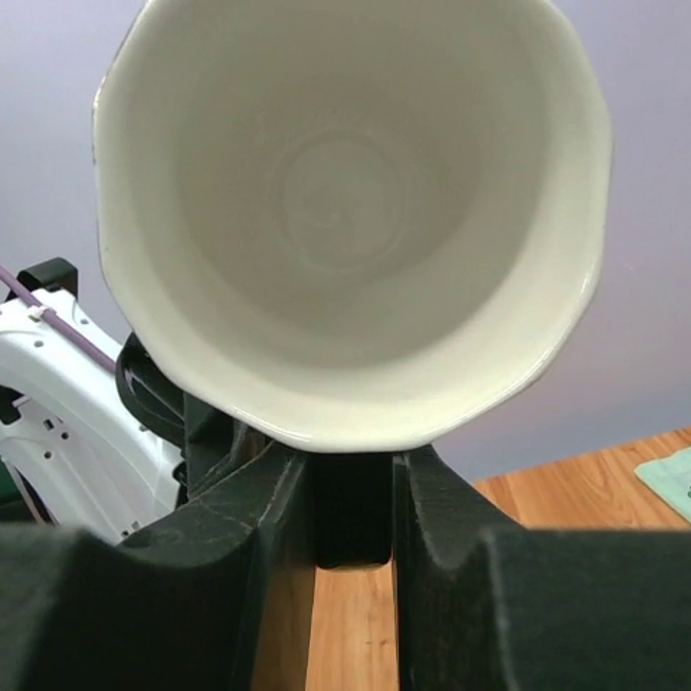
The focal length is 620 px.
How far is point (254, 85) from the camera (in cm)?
11.9
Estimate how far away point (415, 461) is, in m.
0.106
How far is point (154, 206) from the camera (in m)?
0.108
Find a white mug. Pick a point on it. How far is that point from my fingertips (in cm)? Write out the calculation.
Where the fingertips would meet: pixel (357, 423), depth ≈ 14.9 cm
White mug: pixel (354, 144), depth ≈ 13.6 cm
Forward = object depth - fingertip depth = 13.6 - 14.9 = -1.3 cm
Right of the fingertips ≈ 0.0 cm
Down from the fingertips ≈ -6.3 cm
Total distance = √(forward² + right² + down²) = √((-1.3)² + 0.0² + (-6.3)²) = 6.4 cm
